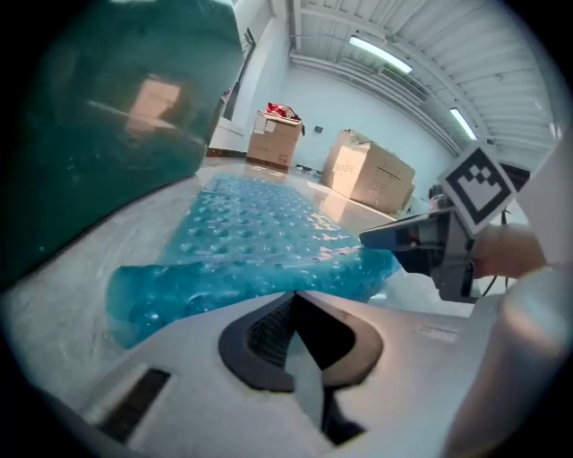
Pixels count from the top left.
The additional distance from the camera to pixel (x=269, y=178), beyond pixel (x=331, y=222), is 39.2 centimeters.
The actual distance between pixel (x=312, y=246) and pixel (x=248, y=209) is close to 17.8 centimeters.
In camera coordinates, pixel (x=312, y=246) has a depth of 25.7 centimeters.
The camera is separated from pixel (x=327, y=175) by 136.8 centimeters.
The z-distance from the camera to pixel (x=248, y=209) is 32.0 centimeters.
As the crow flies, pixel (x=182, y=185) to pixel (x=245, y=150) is 187.2 centimeters.
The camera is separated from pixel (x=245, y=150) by 185.0 centimeters.
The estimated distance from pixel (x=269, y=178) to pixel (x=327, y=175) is 82.6 centimeters.
